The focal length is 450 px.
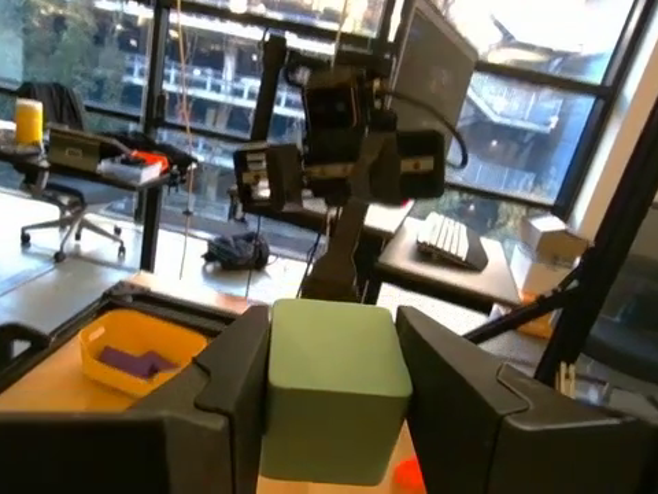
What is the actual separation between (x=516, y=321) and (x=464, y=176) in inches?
119.99

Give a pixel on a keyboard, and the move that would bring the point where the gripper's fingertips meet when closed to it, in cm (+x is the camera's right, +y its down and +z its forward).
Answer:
(447, 243), offset (33.6, -3.0, 119.7)

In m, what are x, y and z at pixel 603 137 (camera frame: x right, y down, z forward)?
(1.893, -0.755, 3.205)

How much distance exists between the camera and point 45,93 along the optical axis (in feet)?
9.355

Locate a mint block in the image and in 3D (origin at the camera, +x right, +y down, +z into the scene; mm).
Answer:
[335, 391], at (1, 28, 86)

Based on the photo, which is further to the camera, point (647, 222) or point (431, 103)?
point (647, 222)

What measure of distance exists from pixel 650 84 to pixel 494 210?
122.7cm

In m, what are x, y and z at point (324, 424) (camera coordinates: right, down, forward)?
(-0.001, 0.036, 0.090)

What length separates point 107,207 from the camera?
3479mm

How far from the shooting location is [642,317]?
2.237m

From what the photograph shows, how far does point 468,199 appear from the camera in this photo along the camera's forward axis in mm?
3594

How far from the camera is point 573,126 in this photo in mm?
3388

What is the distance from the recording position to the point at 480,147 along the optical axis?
3.498 m

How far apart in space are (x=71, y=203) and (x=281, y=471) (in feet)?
11.114

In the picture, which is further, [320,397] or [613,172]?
[613,172]

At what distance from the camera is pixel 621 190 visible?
629 mm

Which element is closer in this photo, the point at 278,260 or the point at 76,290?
the point at 76,290

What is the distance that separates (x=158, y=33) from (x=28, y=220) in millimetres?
1781

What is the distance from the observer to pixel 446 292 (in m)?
1.094
